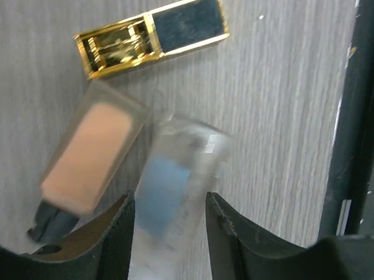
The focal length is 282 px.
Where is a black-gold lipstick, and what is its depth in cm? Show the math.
Position in the image: (152, 34)
Edges: (82, 59), (223, 14)
Size in pixels = √((223 − 82)² + (59 − 14)²) = 148 px
Physical size ≈ 7.3 cm
Depth = focal length × physical size ÷ size in pixels = 282 × 7.3 ÷ 148 = 13.9 cm
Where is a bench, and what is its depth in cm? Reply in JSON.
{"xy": [279, 133], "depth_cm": 17.8}
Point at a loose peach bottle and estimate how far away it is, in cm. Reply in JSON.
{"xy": [93, 153], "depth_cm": 14.3}
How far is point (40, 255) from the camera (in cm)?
7.0
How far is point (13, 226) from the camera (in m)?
0.179
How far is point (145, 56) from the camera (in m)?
0.140
